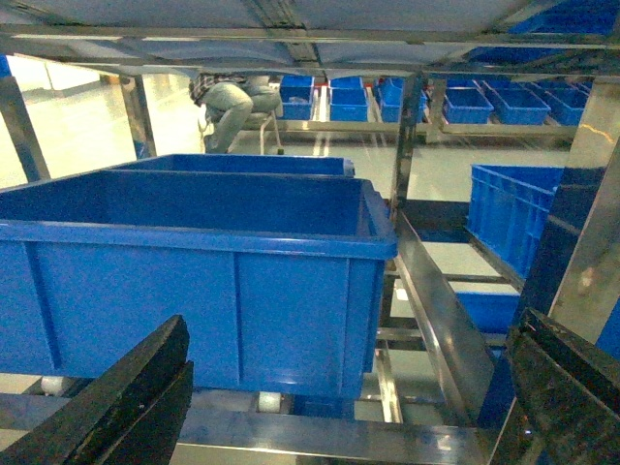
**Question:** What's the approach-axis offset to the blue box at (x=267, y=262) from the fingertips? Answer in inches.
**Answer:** Close to 8.2 in.

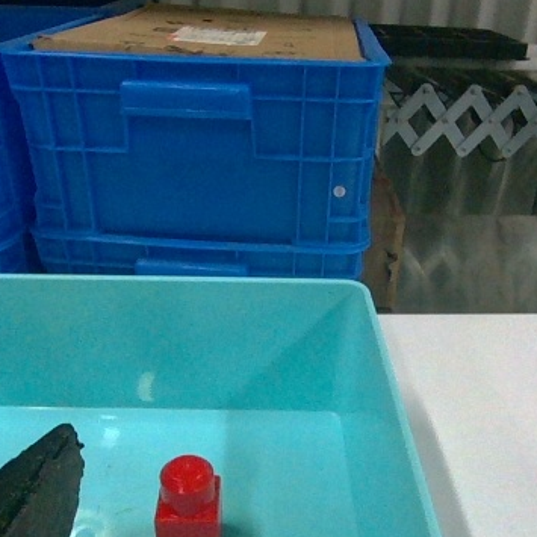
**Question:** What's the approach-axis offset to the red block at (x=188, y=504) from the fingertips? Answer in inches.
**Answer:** Close to 4.9 in.

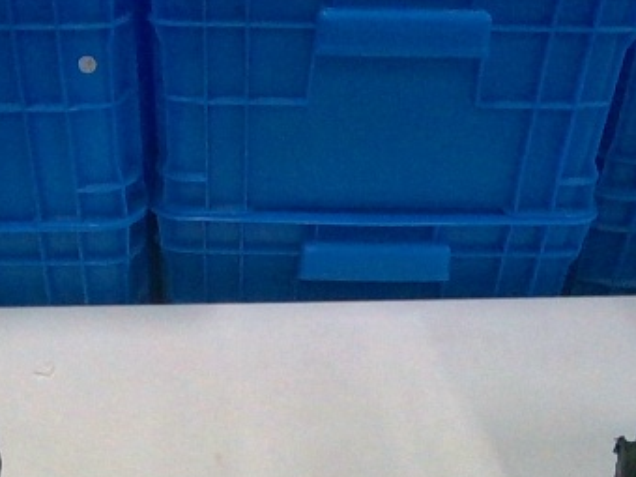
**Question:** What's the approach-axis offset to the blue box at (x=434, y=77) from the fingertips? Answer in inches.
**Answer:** Close to 15.7 in.

